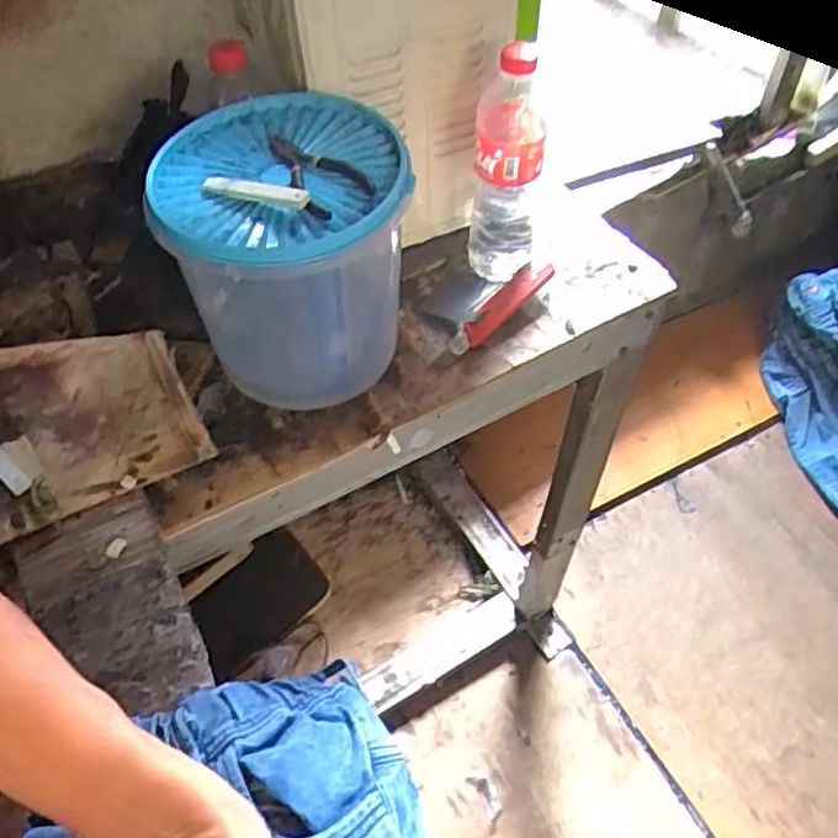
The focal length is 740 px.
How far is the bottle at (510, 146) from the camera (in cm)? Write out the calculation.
Edge pixels: (516, 39), (500, 283)
Actual size ≈ 22.8 cm
Size in pixels = sqrt((516 - 500)^2 + (283 - 39)^2) = 245 px
Depth = focal length * actual size / size in pixels = 740 * 22.8 / 245 = 68.9 cm
